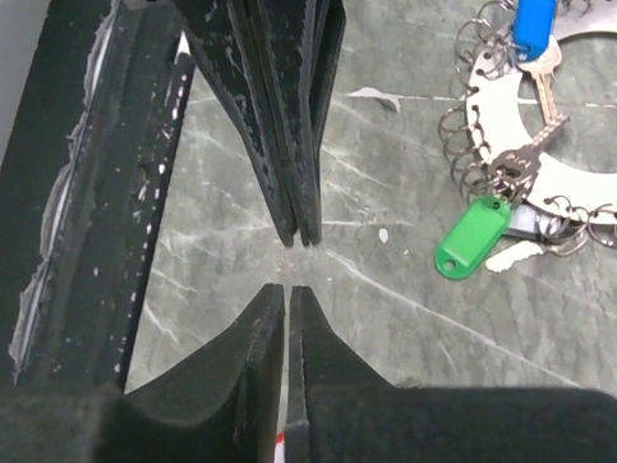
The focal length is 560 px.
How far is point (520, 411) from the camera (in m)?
0.033
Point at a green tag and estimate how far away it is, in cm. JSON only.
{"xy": [473, 235], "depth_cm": 28.9}
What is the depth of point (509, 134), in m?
0.301
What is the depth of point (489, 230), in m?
0.287
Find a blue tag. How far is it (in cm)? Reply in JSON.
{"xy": [537, 1], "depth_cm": 30.2}
